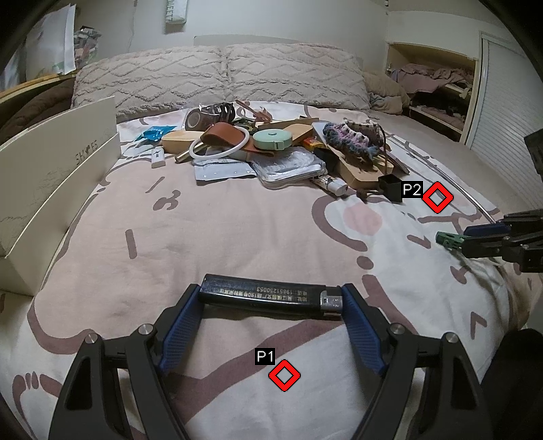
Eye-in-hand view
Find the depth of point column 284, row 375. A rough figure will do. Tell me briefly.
Point column 284, row 375 is at a depth of 8 centimeters.
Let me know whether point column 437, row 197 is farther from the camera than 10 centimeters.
Yes
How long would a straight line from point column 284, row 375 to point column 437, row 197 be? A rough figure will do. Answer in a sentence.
The actual distance between point column 284, row 375 and point column 437, row 197 is close to 30 centimeters.
